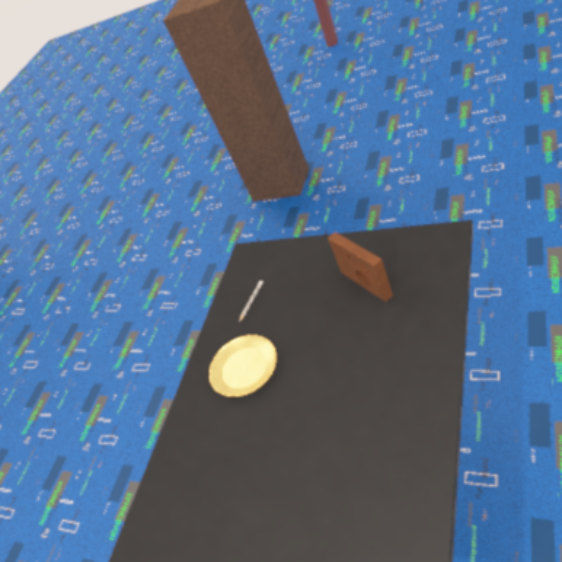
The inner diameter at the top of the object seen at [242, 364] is 6 inches.
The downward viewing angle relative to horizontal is 42°.
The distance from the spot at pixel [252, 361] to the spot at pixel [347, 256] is 11 inches.
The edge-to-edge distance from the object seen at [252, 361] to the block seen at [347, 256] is 9 inches.
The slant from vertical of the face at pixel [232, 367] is 89°.
